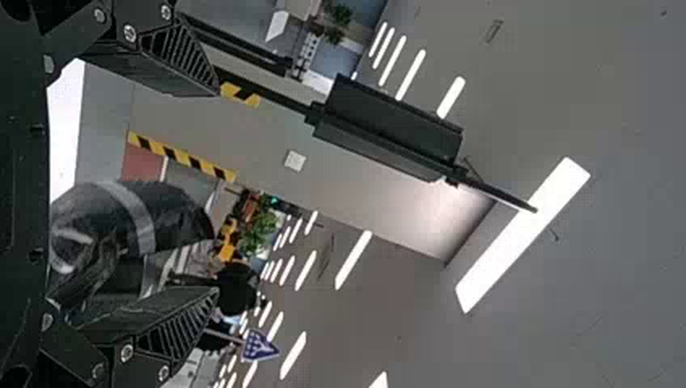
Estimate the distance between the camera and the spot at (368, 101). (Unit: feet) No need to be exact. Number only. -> 5
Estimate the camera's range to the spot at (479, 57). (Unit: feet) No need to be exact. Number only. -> 13
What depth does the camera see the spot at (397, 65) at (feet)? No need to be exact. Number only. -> 24
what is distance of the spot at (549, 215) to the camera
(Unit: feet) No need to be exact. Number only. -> 7
